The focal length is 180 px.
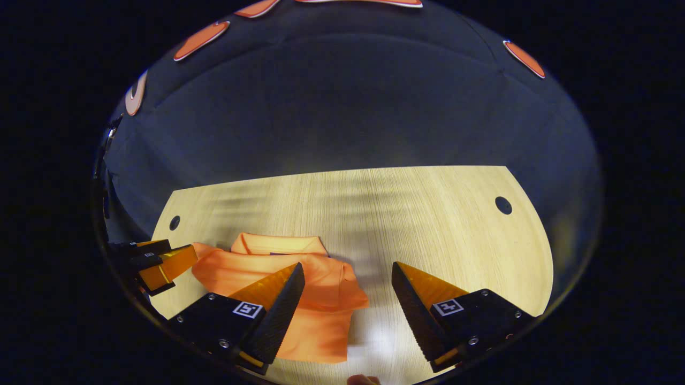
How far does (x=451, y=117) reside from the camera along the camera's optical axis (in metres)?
0.222

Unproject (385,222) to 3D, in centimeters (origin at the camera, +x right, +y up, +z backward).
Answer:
(7.1, -4.9, -28.1)

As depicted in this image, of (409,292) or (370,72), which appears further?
(370,72)

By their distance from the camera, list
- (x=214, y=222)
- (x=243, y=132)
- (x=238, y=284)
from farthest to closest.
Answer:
(x=214, y=222), (x=243, y=132), (x=238, y=284)

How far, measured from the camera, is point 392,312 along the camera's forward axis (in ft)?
0.574

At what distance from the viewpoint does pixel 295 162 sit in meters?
0.341

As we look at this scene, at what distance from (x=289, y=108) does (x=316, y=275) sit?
28.1 centimetres

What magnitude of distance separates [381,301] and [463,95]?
0.373 meters

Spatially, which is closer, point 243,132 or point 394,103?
point 394,103

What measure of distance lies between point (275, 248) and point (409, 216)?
0.778 ft

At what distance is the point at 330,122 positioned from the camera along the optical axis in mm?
251

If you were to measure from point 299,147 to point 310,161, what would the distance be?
1.94 inches

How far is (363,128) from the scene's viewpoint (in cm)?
26.4

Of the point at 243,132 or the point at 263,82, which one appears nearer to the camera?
the point at 263,82

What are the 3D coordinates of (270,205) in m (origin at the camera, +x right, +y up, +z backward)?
(-0.149, -0.020, -0.327)

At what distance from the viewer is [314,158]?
0.332m

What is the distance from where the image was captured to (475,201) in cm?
28.5

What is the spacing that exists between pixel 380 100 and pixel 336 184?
20.6cm

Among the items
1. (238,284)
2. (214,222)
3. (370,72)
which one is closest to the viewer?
(370,72)

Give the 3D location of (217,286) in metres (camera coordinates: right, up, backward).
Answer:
(-0.219, -0.176, -0.195)

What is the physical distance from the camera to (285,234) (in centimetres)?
28.1

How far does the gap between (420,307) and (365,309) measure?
0.152 m

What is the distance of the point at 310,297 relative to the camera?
195 mm
